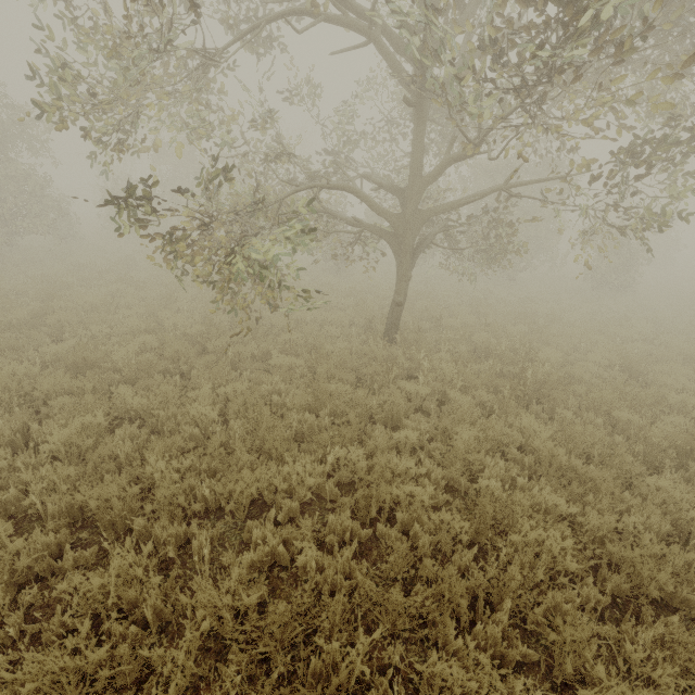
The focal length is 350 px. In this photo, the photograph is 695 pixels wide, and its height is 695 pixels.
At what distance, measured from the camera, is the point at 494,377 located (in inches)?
314

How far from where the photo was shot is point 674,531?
4.35 meters

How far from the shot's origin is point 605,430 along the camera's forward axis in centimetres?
633

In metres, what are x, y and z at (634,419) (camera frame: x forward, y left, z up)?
(6.35, -5.25, -1.32)

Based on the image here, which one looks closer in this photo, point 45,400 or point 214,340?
point 45,400

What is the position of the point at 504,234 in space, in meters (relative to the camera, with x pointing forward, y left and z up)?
(10.17, -4.59, 3.32)

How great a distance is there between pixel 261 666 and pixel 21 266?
58.5ft

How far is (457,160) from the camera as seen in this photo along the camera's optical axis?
730 cm

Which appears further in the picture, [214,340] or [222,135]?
[214,340]

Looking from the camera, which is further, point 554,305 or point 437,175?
point 554,305

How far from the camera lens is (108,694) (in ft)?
8.91

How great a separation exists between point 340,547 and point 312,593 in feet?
2.24

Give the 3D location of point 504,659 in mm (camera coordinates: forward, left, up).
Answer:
(3074, -1388, -2762)

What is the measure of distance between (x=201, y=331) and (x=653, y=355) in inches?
497

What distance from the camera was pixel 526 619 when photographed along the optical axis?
3525mm

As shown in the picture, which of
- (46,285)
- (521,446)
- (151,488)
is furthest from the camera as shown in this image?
(46,285)

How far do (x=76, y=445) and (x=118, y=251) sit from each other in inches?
658

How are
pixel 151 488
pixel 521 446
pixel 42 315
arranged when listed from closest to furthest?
pixel 151 488, pixel 521 446, pixel 42 315

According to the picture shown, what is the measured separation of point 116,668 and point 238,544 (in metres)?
1.50

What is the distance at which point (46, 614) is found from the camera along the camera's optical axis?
3.25 m

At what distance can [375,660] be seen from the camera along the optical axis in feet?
10.1

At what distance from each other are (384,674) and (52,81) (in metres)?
8.18

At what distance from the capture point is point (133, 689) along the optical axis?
277 centimetres
